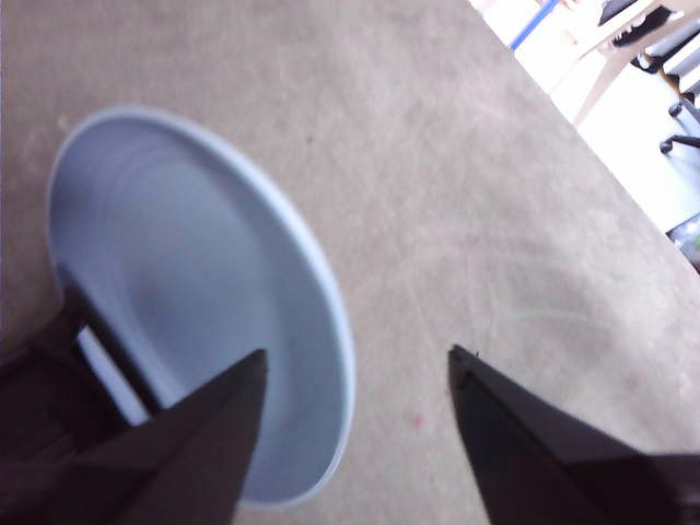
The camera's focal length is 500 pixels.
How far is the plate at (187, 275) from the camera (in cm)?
23.0
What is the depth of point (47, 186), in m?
0.344
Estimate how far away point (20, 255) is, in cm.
31.9
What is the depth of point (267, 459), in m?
0.244
